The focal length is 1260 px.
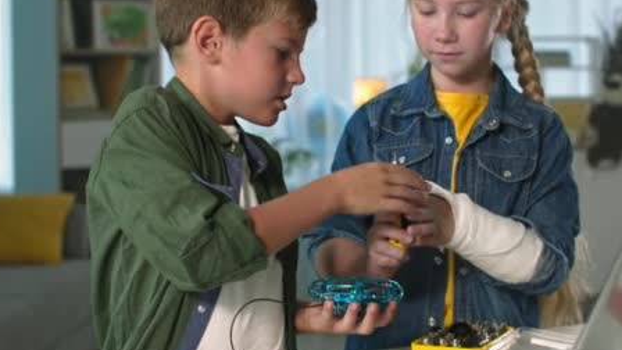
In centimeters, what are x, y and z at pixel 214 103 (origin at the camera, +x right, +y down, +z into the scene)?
(-12, -9, 154)

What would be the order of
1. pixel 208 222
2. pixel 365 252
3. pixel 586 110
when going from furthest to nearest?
1. pixel 586 110
2. pixel 365 252
3. pixel 208 222

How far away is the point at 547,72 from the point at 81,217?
2204mm

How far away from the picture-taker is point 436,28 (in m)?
1.70

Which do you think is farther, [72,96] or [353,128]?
[72,96]

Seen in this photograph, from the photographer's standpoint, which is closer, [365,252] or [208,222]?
[208,222]

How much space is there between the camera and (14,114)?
5617 mm

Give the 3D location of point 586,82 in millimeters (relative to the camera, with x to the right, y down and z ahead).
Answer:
(1258, -422, 5733)

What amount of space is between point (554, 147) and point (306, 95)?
436 centimetres

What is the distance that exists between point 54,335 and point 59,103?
5.62ft

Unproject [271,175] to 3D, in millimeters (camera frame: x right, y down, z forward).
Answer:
(-51, 1, 1634)

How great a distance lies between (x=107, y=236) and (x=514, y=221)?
539 mm

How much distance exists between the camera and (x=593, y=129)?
533 cm

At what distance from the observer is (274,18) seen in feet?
4.93

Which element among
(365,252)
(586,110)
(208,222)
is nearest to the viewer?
(208,222)

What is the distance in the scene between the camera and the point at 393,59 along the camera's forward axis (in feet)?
19.9

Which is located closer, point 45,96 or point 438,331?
point 438,331

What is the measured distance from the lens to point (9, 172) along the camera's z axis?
5.70m

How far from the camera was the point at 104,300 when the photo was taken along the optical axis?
1.52 m

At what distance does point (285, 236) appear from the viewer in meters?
1.38

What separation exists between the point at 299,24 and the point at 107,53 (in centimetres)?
451

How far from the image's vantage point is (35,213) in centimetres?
494

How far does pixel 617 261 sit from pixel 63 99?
4.98m
